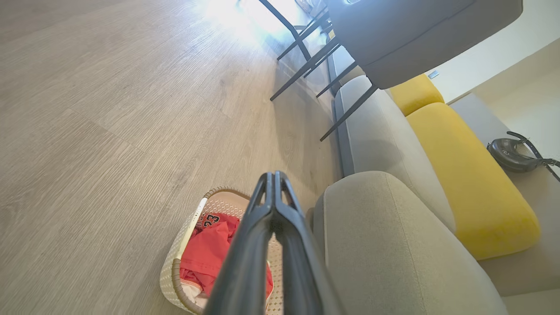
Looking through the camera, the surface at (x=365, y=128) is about 1235 millimeters away.
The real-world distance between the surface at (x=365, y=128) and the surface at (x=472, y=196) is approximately 715 millimeters.
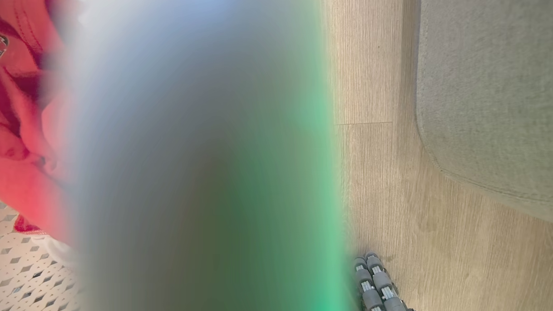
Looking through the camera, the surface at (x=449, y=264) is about 407 millimeters away.
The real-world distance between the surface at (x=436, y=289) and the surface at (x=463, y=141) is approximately 382 millimeters.
